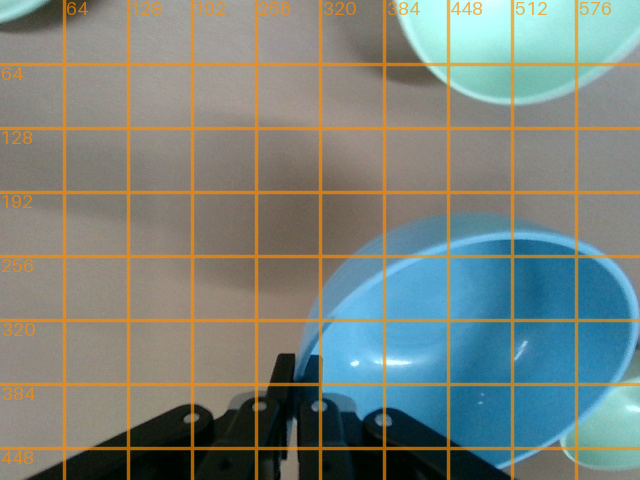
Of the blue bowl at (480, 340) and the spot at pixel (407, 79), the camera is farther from the spot at pixel (407, 79).
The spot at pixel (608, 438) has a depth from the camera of 38.4 centimetres.
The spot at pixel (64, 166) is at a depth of 27.1 centimetres.
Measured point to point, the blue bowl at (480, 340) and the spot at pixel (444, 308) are 2.5 centimetres apart.
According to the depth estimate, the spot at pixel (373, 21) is 23.1 centimetres from the camera.
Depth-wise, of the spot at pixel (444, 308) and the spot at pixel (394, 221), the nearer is the spot at pixel (444, 308).
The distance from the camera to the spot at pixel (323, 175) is 27.8 centimetres.
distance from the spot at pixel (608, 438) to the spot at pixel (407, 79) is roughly 40.2 centimetres
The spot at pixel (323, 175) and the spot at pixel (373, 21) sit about 10.1 centimetres from each other.
